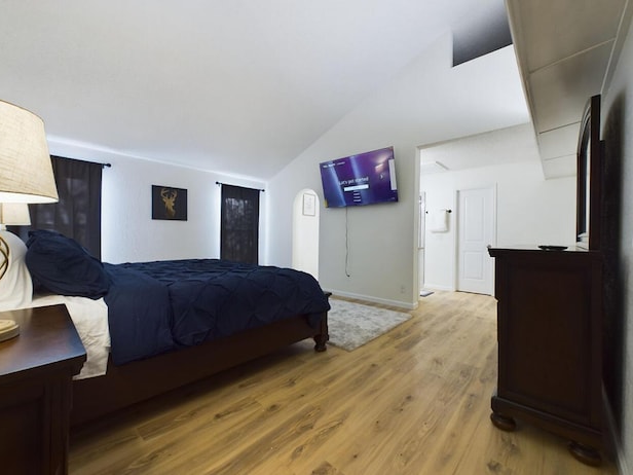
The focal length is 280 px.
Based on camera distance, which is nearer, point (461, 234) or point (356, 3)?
point (356, 3)

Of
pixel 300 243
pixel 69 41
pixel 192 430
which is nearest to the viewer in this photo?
pixel 192 430

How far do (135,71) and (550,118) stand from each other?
386 cm

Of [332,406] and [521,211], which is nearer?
[332,406]

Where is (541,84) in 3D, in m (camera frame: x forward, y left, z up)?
(1.70, -1.35, 0.92)

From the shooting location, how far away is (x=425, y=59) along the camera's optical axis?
3766 mm

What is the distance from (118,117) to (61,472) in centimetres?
386

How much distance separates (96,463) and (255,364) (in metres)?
1.11

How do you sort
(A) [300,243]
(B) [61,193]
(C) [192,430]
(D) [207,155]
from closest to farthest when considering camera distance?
1. (C) [192,430]
2. (B) [61,193]
3. (D) [207,155]
4. (A) [300,243]

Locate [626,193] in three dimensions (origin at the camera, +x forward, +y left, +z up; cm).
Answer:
(131, -143, 20)

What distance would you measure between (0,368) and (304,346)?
2.19 meters

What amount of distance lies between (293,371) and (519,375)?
56.1 inches

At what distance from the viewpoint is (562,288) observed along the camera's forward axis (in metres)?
1.39

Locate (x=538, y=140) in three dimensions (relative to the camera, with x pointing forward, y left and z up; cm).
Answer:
(261, -205, 90)

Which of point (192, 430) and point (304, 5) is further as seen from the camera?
point (304, 5)

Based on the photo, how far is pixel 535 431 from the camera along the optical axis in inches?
59.3

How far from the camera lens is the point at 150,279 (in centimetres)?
180

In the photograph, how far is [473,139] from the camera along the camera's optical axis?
3768 mm

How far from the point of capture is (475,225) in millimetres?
5230

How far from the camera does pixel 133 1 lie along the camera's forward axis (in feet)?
7.82

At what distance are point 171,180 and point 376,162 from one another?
10.8 feet

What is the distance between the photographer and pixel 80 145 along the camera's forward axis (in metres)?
3.66

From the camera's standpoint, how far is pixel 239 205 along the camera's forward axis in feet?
17.8
